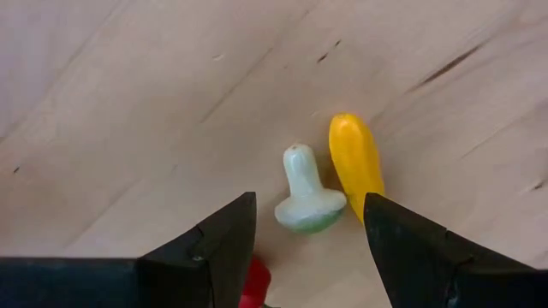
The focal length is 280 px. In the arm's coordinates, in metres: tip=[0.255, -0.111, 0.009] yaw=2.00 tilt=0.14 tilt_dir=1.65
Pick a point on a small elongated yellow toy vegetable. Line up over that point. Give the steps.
Small elongated yellow toy vegetable: at (354, 154)
Where the gripper would land: (302, 204)
Error right in the image ≈ 0.022 m
Error up in the image ≈ 0.019 m
Image right, in the arm's axes = (cos(yaw), sin(yaw)) = (cos(2.00), sin(2.00)) = (-0.416, 0.909)
Image up, in the arm's axes = (-sin(yaw), cos(yaw)) = (-0.909, -0.416)
Move = error right * image right + error up * image up = 0.022 * (-0.416, 0.909) + 0.019 * (-0.909, -0.416) = (-0.026, 0.012) m
Goal = tip + move = (0.255, -0.111) + (-0.026, 0.012) = (0.229, -0.099) m
Length of the move = sqrt((-0.026)^2 + 0.012^2) = 0.029 m
Already lined up (within 0.02 m)? 0.029 >= 0.02, so no
